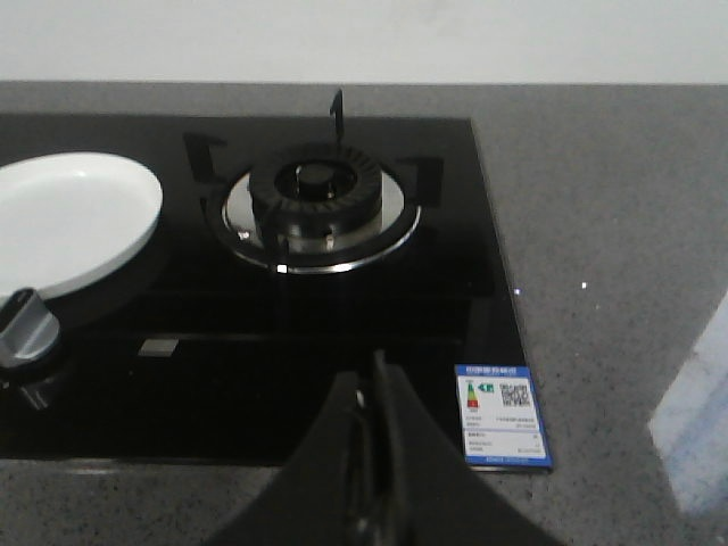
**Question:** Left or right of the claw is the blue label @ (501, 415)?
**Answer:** right

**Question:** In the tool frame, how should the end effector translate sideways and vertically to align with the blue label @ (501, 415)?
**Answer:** 3.0in right, then 5.1in down

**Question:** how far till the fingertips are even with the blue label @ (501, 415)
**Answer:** 7.0in

